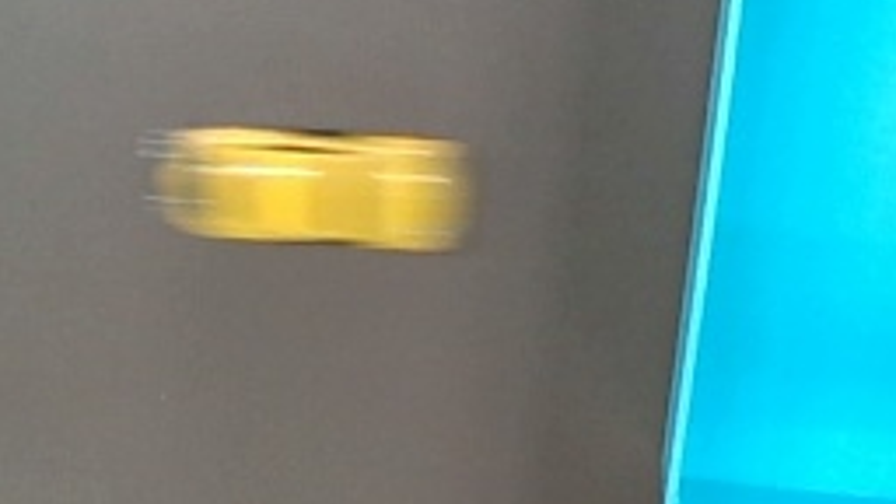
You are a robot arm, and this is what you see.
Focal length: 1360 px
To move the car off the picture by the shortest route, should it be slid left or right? left
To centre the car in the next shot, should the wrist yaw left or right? left
